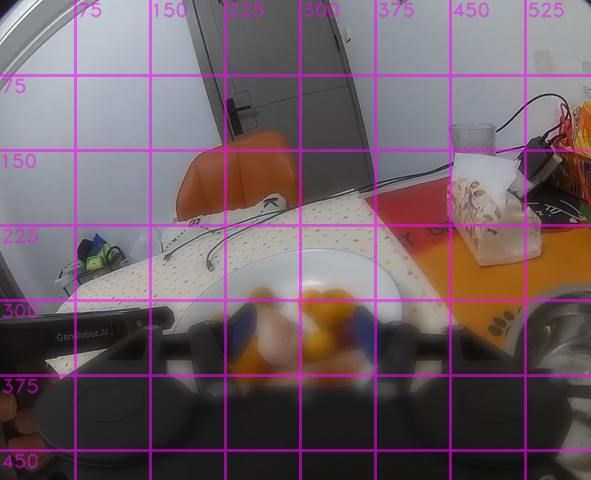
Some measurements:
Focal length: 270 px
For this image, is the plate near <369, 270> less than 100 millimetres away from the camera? no
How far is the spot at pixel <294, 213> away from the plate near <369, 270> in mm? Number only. 305
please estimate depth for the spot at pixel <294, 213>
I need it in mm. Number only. 531
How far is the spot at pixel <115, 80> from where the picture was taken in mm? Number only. 1254
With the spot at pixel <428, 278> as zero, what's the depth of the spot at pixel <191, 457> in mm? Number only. -235
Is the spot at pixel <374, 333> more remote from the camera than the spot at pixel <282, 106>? no
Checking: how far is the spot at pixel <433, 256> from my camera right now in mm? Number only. 300
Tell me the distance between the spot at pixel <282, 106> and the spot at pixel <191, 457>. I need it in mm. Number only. 1734
